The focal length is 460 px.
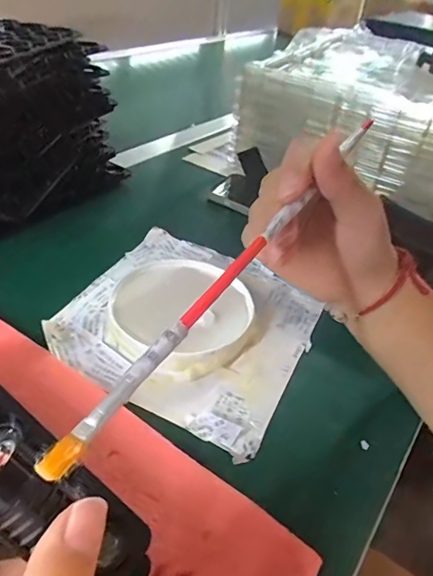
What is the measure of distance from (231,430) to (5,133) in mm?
363

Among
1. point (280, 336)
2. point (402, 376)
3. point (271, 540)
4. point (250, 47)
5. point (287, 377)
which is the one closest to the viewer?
point (271, 540)

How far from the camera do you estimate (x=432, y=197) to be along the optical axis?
51.1 centimetres

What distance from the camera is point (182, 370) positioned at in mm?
346

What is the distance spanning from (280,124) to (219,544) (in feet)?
1.541

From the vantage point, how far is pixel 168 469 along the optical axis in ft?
0.901

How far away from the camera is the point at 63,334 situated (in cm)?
36.4

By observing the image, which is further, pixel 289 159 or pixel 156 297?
pixel 289 159

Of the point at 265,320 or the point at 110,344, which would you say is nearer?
the point at 110,344

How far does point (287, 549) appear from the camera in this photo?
24.7cm

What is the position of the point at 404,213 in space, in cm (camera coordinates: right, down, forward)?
(21.6, -8.6, 52.3)

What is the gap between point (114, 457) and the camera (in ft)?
0.915

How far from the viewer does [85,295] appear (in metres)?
0.405

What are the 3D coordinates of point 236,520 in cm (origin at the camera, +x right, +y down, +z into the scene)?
(1.1, 13.0, 25.5)

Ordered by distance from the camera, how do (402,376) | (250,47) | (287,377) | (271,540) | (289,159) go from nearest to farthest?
(271,540)
(402,376)
(287,377)
(289,159)
(250,47)

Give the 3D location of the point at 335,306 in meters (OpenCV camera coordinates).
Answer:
(0.077, 0.012, 0.297)

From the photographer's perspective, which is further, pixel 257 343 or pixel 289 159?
pixel 289 159

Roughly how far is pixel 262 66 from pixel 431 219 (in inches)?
10.76

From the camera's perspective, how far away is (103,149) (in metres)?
0.567

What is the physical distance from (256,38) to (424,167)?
1.251 m

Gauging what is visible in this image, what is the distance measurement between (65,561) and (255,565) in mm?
144

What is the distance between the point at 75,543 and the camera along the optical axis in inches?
5.16

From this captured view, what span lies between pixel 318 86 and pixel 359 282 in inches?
13.56
